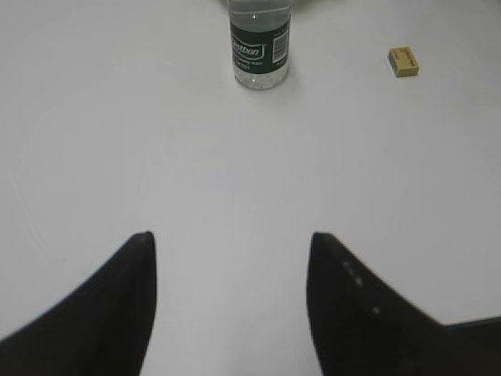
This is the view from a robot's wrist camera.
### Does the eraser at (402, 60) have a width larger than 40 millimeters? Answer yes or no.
No.

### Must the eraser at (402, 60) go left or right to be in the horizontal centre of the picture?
Left.

